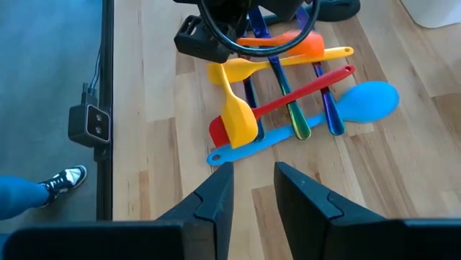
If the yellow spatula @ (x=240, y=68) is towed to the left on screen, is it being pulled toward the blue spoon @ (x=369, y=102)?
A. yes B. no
B
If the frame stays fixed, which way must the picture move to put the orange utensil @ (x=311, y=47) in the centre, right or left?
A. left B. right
A
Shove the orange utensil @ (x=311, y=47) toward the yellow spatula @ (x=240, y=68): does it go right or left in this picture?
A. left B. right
A
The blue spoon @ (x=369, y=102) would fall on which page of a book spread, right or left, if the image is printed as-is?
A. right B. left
A
